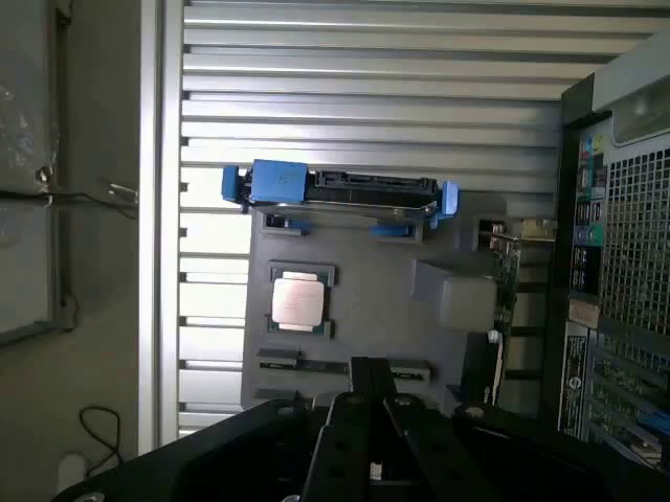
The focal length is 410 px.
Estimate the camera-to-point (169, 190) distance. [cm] about 36.5 cm
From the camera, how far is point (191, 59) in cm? about 36.4 cm
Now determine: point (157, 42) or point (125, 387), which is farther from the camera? point (125, 387)
